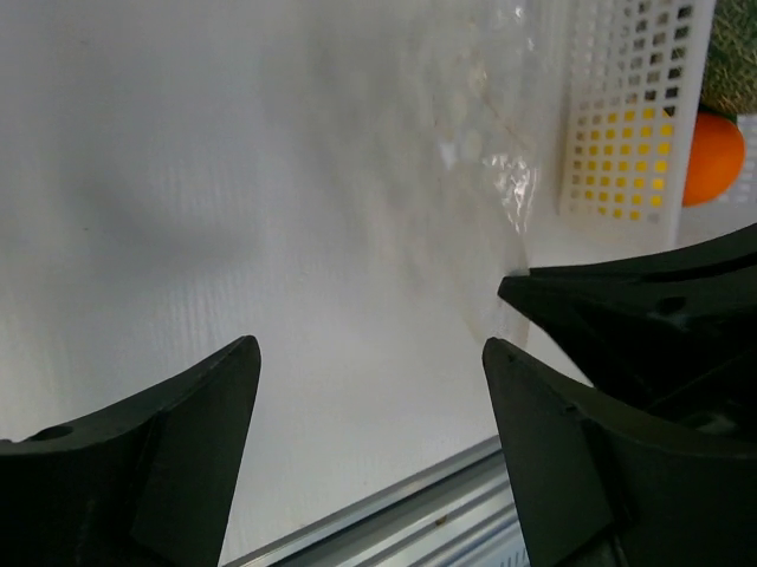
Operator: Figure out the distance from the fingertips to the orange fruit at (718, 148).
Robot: Around 14.1 inches to the orange fruit at (718, 148).
